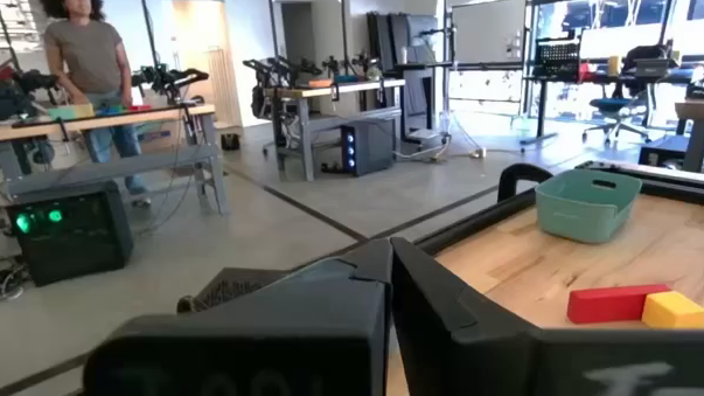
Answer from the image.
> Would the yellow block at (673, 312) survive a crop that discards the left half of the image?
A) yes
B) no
A
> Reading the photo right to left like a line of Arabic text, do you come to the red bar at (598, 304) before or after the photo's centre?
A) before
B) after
A
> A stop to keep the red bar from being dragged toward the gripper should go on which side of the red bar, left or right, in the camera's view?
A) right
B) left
B
